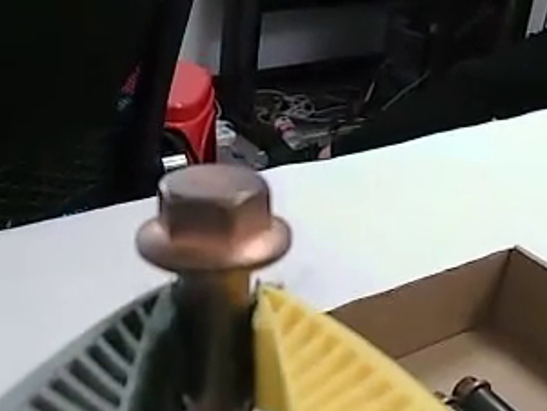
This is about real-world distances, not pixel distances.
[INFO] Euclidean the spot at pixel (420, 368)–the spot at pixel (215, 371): 0.419 m.
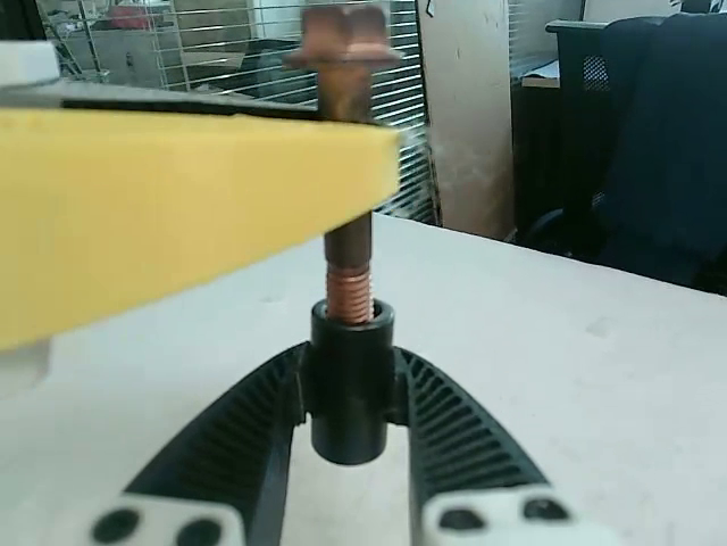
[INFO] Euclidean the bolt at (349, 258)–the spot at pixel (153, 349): 0.342 m.
